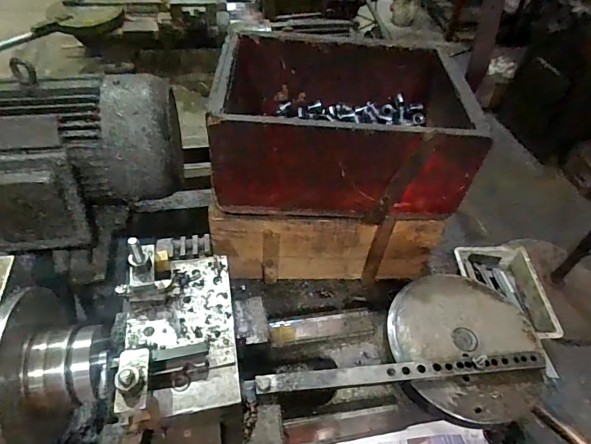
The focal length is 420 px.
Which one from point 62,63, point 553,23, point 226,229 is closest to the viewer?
point 226,229

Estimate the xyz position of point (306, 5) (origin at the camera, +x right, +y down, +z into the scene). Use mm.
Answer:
(29, -587, 1127)

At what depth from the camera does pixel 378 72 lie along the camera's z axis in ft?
2.24

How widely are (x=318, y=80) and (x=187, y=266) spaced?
395 mm

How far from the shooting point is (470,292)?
0.56 m

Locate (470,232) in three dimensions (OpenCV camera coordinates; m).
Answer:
(0.364, 0.021, 0.864)

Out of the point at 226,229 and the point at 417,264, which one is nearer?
the point at 226,229

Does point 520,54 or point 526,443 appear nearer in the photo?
point 526,443

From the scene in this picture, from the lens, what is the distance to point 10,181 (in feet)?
1.68

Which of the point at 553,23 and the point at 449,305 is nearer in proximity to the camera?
the point at 449,305

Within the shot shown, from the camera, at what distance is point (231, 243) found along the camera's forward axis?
25.11 inches

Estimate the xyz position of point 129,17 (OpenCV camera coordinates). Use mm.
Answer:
(-453, -558, 1133)

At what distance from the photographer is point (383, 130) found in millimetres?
494

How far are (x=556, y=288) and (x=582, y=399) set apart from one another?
0.40 metres

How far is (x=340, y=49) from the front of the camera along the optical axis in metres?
0.66

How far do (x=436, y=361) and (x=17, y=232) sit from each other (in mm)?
554

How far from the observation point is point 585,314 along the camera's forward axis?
153.3 centimetres

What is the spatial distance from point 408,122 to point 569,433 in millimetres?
481

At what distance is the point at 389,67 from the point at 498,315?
409mm

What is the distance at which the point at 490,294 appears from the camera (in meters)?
0.56

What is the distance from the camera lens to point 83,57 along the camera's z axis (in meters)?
1.21

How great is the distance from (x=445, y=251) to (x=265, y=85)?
0.45m

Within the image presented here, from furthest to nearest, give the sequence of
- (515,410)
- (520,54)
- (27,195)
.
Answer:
(520,54), (27,195), (515,410)
